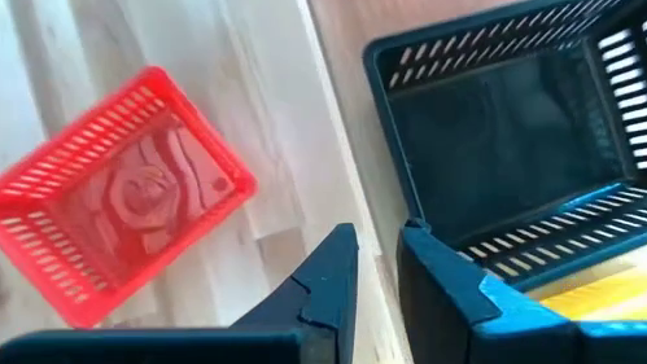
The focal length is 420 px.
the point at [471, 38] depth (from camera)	18.0 cm.
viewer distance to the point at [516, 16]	17.2 cm.
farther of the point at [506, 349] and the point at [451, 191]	The point at [451, 191].
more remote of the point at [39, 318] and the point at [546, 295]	The point at [39, 318].
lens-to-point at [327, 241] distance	9.3 cm.
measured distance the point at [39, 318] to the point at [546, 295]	35.7 cm.
